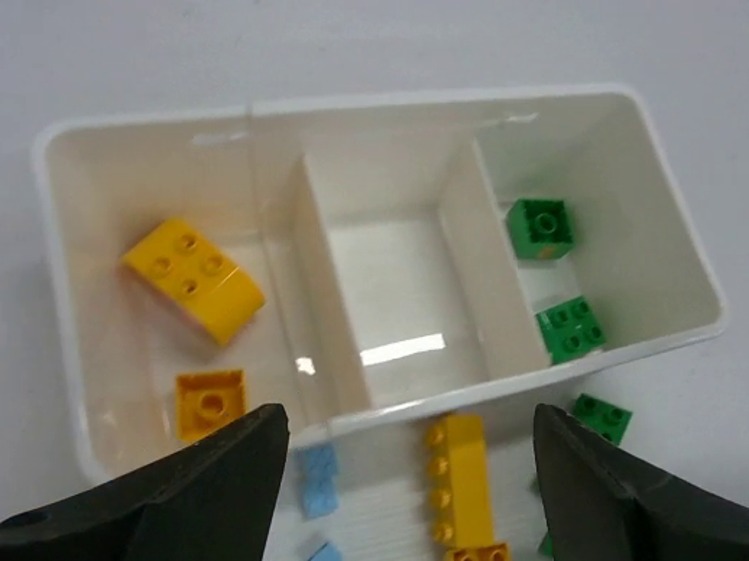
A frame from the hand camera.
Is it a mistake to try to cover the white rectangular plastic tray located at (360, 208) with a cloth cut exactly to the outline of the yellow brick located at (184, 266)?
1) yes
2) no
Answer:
1) yes
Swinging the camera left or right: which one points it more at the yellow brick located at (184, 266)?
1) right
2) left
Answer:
2) left
